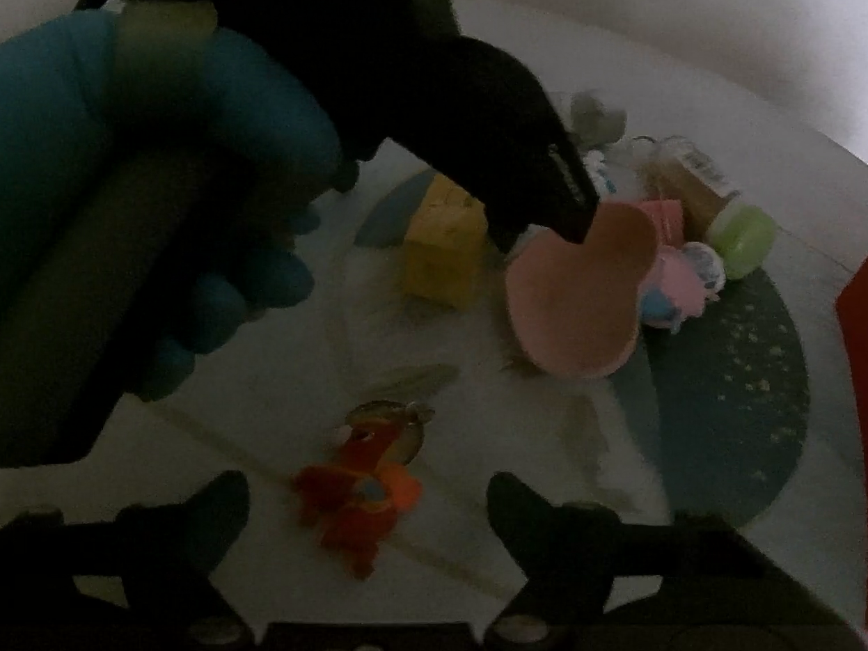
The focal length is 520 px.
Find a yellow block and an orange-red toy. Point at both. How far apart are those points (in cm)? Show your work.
Yellow block: pixel (445, 241), depth ≈ 20.2 cm
Orange-red toy: pixel (360, 495), depth ≈ 16.0 cm
Difference across the image ≈ 9.6 cm
Depth difference = 20.2 − 16.0 = 4.2 cm
Straight-line distance = √(difference across the image² + depth difference²) = √(9.6² + 4.2²) = 10.5 cm
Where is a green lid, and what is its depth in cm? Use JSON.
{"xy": [743, 234], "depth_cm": 20.9}
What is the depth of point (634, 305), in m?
0.172
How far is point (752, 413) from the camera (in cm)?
19.0
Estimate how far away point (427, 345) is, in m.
0.213
